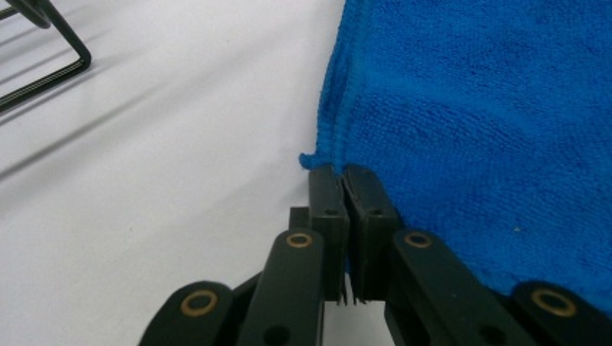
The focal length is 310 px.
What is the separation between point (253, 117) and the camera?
0.426ft

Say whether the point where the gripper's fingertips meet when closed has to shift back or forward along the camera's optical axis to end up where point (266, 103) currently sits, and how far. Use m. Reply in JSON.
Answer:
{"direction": "forward", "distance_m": 0.019}

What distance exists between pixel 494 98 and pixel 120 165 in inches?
5.72

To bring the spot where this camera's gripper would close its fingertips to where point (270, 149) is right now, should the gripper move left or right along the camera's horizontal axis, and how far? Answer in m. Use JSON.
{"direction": "left", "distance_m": 0.024}

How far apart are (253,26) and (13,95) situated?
0.102m

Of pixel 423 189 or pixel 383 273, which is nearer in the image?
pixel 383 273

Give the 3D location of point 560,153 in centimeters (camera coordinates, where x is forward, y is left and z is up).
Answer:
(10.6, -8.7, 0.7)

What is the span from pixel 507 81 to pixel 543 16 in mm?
56

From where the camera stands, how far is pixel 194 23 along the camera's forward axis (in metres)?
0.146

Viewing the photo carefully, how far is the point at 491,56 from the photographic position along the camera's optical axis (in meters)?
0.133

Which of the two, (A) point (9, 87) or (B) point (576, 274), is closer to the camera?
(B) point (576, 274)

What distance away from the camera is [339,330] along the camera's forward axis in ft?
0.339

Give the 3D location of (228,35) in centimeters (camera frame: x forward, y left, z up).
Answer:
(14.4, 3.6, 6.4)

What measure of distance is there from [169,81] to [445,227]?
0.121 m

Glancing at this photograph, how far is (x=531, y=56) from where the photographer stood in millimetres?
136

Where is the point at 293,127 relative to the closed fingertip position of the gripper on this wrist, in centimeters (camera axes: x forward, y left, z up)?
(1.6, 1.5, 2.6)

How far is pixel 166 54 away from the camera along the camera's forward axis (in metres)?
0.138

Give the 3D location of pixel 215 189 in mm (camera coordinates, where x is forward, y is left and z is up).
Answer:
(118, 34, -6)

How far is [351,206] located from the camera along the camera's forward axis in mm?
84

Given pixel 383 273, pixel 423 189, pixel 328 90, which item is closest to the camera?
pixel 383 273

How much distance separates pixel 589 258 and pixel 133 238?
0.147m

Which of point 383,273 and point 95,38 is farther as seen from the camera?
point 95,38

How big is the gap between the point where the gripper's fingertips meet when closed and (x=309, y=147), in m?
0.021

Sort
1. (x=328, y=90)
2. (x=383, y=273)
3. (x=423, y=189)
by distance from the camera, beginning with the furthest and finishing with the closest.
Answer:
1. (x=328, y=90)
2. (x=423, y=189)
3. (x=383, y=273)

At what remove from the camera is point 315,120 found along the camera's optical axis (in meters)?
0.124

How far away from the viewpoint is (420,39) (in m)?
0.135

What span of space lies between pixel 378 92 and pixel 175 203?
0.279 ft
